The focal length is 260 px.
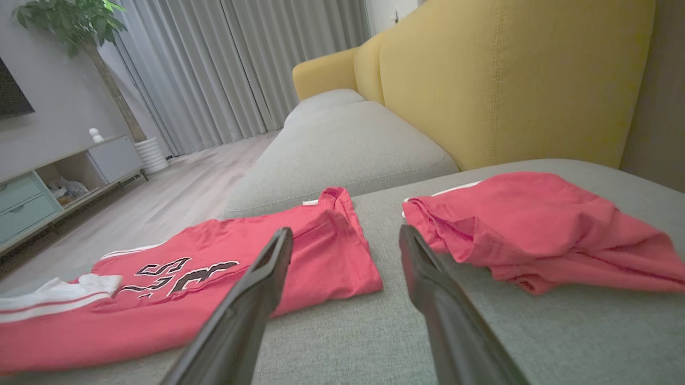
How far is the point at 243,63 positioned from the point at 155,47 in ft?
3.380

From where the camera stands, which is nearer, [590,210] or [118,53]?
[590,210]

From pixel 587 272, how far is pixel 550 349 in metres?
0.056

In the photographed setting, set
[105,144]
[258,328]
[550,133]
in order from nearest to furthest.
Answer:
[258,328] → [550,133] → [105,144]

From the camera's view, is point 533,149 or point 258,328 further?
point 533,149

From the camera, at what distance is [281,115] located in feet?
11.395

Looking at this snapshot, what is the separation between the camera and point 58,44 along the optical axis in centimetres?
231.2

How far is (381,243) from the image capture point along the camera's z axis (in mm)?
274

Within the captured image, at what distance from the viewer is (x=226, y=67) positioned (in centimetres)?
318.1

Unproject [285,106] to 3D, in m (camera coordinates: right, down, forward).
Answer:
(-0.749, -1.400, 3.434)

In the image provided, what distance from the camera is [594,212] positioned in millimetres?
203

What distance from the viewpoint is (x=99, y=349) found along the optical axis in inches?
8.15

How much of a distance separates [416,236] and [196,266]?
0.297m

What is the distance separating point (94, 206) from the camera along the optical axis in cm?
231.2

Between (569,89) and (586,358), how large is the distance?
486 millimetres

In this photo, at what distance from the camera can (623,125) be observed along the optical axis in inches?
18.67

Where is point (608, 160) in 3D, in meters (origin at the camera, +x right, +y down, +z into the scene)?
(0.534, -0.106, 0.507)

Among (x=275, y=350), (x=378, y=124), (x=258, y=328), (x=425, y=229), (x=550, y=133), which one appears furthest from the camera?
(x=378, y=124)

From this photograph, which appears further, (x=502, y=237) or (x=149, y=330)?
(x=149, y=330)

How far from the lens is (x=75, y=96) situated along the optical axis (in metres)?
2.404

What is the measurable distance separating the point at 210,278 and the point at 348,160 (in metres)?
0.421

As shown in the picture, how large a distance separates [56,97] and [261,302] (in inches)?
137.35

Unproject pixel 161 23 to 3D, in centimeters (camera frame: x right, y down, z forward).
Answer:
(-209.6, -220.3, 293.1)
